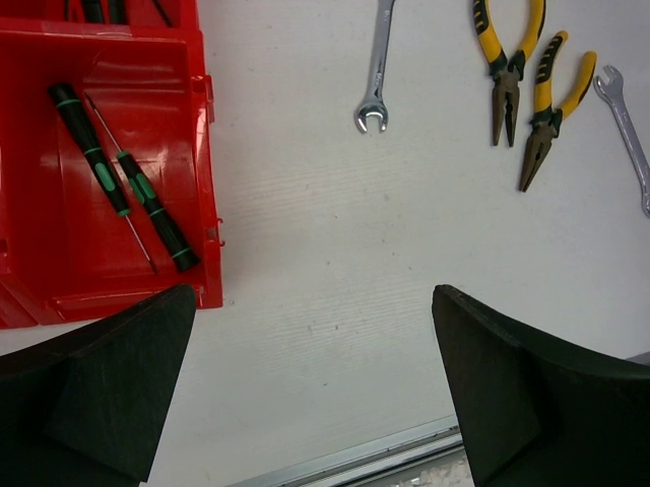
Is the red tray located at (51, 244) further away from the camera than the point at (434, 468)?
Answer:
No
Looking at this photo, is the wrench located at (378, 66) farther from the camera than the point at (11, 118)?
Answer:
Yes
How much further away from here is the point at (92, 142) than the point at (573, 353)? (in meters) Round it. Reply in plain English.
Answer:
Estimated 0.20 m.
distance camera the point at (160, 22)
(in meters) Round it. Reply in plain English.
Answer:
0.29 m from the camera.
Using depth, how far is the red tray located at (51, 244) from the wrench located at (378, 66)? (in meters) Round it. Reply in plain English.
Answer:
~0.29 m
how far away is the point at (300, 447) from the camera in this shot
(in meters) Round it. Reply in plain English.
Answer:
Looks like 0.33 m.
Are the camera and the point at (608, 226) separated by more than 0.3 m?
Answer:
Yes
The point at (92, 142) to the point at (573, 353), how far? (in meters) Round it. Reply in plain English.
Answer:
About 0.31 m, straight-line.
